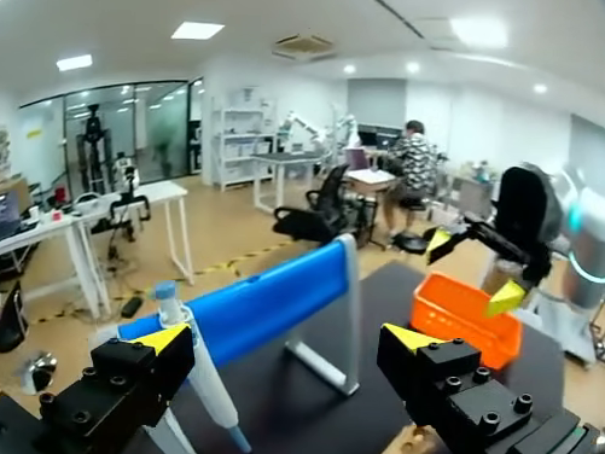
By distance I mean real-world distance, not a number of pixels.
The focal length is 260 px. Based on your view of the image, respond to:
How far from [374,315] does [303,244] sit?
6.742 ft

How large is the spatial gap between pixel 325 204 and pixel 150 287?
4.889 ft

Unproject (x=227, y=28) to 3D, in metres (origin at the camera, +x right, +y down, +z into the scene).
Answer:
(-0.942, -2.697, 2.576)

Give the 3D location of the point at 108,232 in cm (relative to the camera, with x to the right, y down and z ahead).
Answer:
(-243.1, 5.0, 254.8)

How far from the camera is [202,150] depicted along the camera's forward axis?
4.53 m

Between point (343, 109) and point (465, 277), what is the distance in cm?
523.0

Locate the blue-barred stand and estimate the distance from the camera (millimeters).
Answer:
(248, 301), 222 millimeters

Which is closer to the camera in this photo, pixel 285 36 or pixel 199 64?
pixel 285 36

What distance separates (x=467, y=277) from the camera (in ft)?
7.16

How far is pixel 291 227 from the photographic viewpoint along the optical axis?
1785 mm

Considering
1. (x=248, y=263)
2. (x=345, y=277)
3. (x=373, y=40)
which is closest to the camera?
(x=345, y=277)

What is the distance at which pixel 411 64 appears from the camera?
3.56 meters

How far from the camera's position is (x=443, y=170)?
3565 mm

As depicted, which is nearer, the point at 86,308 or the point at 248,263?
the point at 86,308

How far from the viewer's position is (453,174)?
132.07 inches

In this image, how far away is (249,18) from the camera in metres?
2.32

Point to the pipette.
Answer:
(193, 371)

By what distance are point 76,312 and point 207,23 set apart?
346.5 centimetres

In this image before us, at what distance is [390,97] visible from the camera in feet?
16.73
